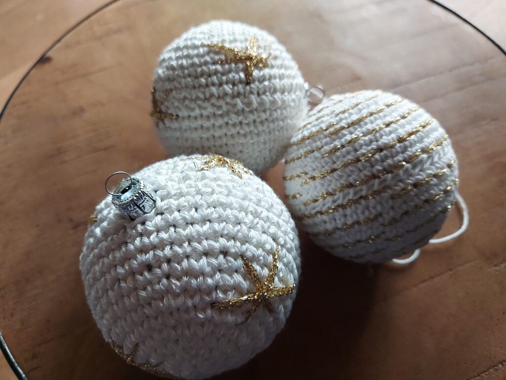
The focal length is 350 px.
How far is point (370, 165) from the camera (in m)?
0.12
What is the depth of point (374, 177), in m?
0.12
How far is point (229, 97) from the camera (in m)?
0.13
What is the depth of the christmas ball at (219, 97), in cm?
16.8
